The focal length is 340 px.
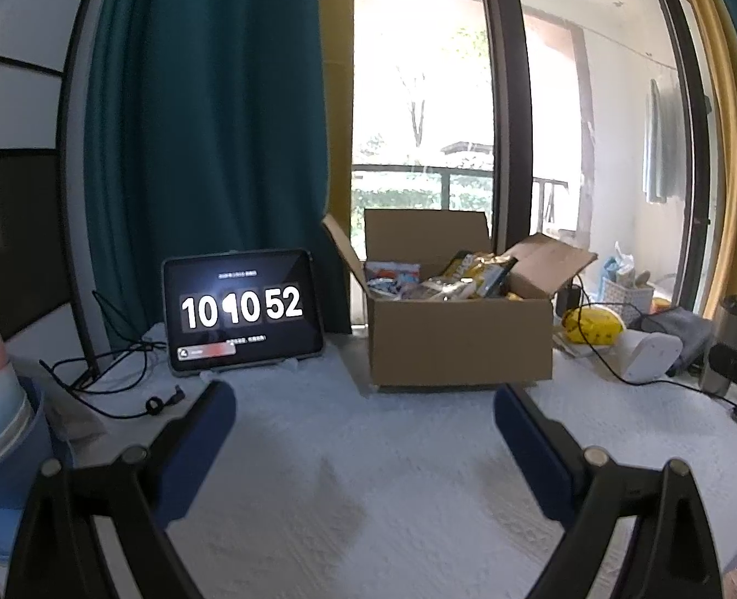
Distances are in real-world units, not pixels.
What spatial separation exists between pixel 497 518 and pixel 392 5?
168.5cm

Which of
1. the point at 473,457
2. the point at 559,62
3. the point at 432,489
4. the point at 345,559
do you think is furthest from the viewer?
the point at 559,62

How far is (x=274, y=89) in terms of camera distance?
42.5cm

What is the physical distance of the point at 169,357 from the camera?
1.416 ft

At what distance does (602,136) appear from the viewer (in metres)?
1.79

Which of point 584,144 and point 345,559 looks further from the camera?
point 584,144

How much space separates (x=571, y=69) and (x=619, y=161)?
74.1 cm

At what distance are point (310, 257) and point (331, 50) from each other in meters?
0.35

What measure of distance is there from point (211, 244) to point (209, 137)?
17.7 centimetres

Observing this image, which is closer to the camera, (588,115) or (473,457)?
(473,457)

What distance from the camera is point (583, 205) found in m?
1.98

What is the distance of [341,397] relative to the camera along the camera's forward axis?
44.3cm

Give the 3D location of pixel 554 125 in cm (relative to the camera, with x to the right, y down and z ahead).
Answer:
(136.0, -125.4, 192.6)

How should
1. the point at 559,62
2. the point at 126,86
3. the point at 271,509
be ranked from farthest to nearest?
the point at 559,62, the point at 126,86, the point at 271,509

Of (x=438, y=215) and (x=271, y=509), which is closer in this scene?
(x=271, y=509)

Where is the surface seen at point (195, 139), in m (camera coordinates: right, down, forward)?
(-0.272, -0.252, 0.436)

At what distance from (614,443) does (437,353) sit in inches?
10.69

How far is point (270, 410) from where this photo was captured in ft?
1.32

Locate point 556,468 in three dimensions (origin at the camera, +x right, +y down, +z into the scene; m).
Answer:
(0.049, 0.044, 0.070)

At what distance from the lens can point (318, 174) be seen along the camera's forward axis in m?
0.49

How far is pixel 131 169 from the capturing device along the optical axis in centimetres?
43.9

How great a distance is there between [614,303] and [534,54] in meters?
2.34

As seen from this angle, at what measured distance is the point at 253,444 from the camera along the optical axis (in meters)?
0.34
